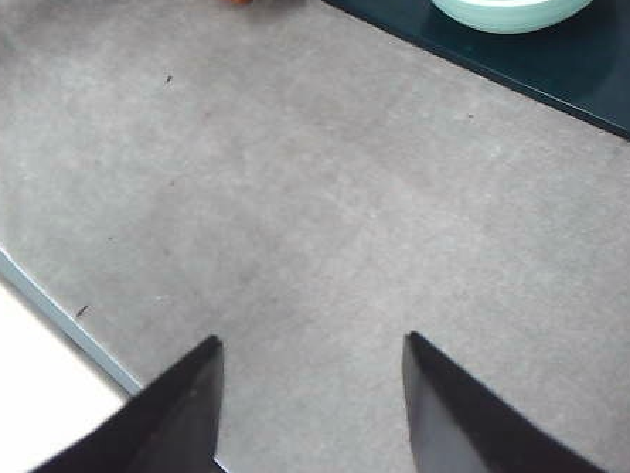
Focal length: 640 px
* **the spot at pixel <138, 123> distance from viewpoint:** 16.2 inches.
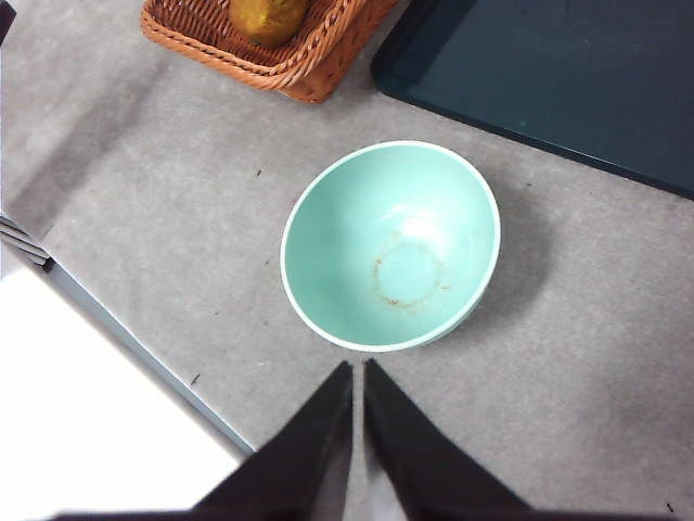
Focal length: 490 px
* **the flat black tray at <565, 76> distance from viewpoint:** 12.4 inches.
